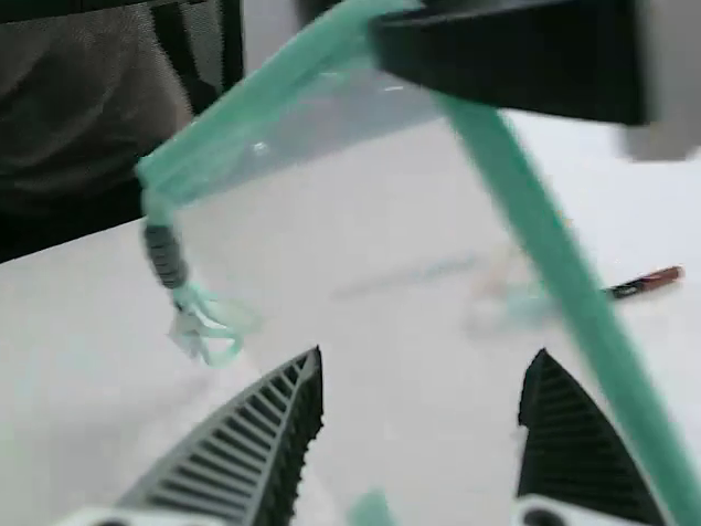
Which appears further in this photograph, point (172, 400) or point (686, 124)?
point (172, 400)

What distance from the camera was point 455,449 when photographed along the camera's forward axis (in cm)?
30.1

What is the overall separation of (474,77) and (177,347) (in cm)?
32.3

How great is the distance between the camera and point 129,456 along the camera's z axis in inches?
12.02

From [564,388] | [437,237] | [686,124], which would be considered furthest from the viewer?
[437,237]

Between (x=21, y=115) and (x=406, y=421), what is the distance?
0.501 meters

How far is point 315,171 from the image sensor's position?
0.570 m

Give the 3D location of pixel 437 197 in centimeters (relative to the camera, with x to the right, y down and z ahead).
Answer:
(9.1, -6.8, 51.9)

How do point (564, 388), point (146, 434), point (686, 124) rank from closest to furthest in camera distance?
point (686, 124) → point (564, 388) → point (146, 434)

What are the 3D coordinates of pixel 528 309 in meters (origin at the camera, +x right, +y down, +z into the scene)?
(0.139, 0.037, 0.389)

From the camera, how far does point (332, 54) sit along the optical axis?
5.97 inches

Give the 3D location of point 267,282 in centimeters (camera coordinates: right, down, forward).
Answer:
(-7.1, 1.6, 42.5)

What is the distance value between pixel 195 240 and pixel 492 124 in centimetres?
39.8

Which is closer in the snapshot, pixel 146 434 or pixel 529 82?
pixel 529 82

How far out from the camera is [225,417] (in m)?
0.098

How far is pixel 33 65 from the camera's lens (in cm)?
49.2

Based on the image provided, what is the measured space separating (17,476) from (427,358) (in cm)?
26.7

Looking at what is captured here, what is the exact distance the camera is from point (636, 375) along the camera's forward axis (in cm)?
13.0

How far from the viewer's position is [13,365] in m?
0.364

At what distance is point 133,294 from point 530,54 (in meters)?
0.393

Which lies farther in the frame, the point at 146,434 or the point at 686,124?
the point at 146,434

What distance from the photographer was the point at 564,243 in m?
0.127

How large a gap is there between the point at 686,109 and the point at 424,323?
30.3cm
